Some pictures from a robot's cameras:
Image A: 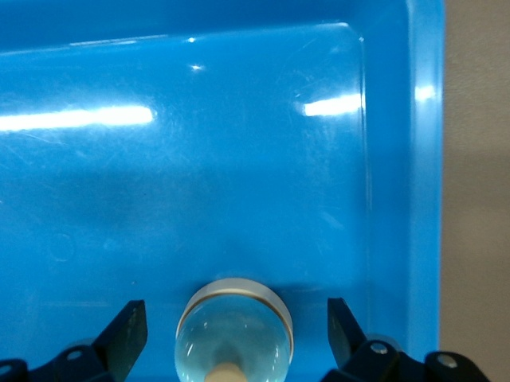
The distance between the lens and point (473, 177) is 161 millimetres.
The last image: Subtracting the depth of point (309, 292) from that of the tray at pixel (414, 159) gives -42 millimetres.
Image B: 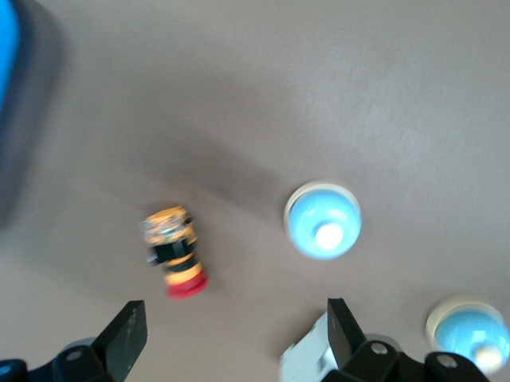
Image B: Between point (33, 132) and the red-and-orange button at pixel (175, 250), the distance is 165 millimetres.
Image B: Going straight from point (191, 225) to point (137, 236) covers 55 millimetres.
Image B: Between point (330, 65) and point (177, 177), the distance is 157 millimetres.
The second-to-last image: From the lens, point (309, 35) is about 151 millimetres away.
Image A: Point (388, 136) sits 140 millimetres from the camera.
